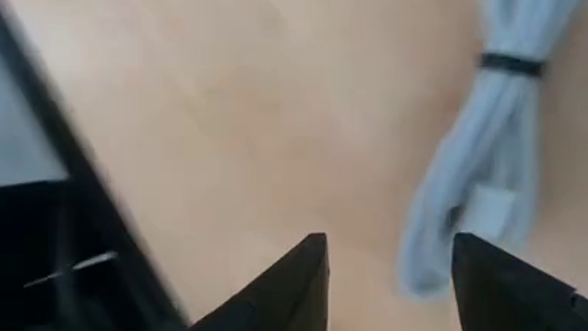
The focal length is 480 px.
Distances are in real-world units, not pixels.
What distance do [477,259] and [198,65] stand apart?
114 millimetres

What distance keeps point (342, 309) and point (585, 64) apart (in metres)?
0.102

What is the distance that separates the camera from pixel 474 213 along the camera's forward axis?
0.390 ft

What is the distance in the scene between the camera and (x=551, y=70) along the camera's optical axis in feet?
0.360

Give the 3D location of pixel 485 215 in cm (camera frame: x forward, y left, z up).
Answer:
(11.8, -4.8, -1.3)

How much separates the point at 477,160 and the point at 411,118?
24 millimetres

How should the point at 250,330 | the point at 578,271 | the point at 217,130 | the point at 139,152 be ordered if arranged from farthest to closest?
the point at 139,152 → the point at 217,130 → the point at 578,271 → the point at 250,330

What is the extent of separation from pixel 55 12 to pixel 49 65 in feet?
0.071

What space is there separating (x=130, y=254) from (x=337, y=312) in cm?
9.4

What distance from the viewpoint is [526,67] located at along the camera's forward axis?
0.352ft

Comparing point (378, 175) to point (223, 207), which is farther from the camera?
point (223, 207)

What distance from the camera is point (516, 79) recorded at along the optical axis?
0.108 metres

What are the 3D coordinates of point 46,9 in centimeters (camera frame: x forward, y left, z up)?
(19.9, 9.5, 6.1)

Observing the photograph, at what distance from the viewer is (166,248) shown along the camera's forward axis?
0.640ft

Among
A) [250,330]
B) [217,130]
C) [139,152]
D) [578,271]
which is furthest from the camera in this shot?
[139,152]

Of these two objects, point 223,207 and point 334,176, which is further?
point 223,207

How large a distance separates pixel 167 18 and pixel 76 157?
0.078 meters

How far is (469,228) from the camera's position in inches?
4.76

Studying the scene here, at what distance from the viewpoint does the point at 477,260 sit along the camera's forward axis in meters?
0.087

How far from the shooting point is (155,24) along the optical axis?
0.172m

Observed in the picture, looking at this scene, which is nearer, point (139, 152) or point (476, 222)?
point (476, 222)

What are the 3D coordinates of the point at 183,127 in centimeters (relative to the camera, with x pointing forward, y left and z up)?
(17.6, 3.8, 1.3)

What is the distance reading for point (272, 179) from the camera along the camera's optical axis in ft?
0.527
